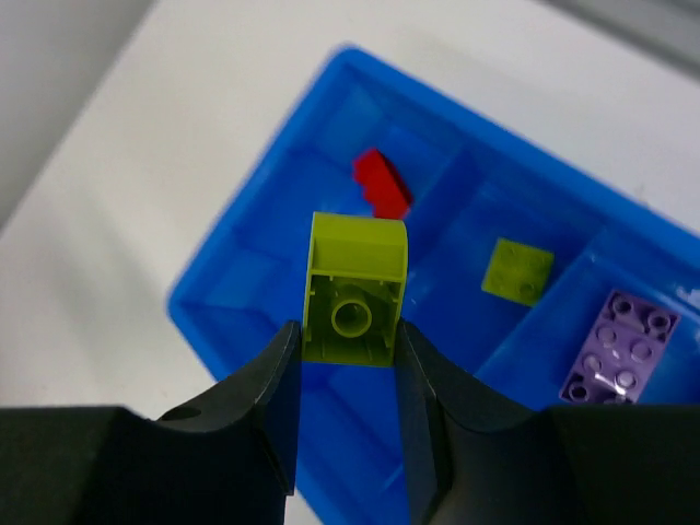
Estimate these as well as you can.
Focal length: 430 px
The left/right displacement of the purple brick seen at (615, 348) relative to the tool tip is 5 inches right.
The fingertips would come level with the purple brick seen at (615, 348) after a forward move of 1 inch.
The straight-line distance between the gripper tips and the single yellow-green brick seen at (358, 268) is 1 inch.
